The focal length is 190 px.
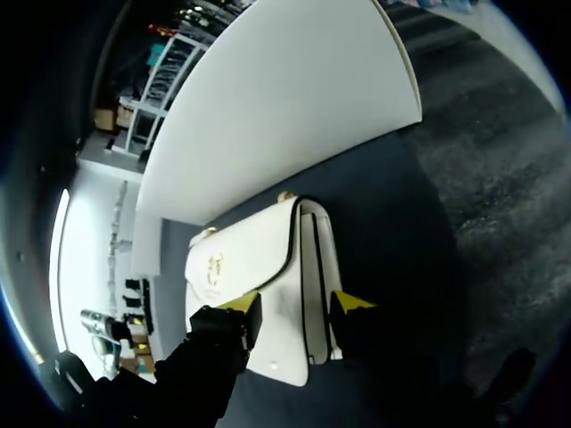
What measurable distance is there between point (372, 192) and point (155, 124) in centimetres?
322.1

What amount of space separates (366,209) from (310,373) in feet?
0.542

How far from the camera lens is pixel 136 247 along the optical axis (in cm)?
60.2

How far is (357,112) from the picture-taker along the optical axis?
126 millimetres

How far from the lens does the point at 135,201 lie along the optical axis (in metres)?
2.581

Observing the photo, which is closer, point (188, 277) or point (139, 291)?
point (188, 277)

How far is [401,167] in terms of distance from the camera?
0.129 meters

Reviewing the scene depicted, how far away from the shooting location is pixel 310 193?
0.613ft

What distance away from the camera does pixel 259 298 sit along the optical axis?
10.5 cm

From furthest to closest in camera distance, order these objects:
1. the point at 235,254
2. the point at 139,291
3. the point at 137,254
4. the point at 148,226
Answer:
the point at 139,291, the point at 148,226, the point at 137,254, the point at 235,254

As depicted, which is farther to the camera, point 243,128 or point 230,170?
point 230,170

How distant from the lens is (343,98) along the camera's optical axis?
0.113 m

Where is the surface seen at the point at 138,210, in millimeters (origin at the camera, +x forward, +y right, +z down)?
(243, -268, -18)

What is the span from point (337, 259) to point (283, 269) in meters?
0.060

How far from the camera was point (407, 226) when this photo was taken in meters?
0.120

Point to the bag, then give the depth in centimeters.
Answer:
(254, 259), 13.0 centimeters

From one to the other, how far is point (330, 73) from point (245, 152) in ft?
0.345

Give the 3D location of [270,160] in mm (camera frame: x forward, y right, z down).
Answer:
(181, -24, -61)
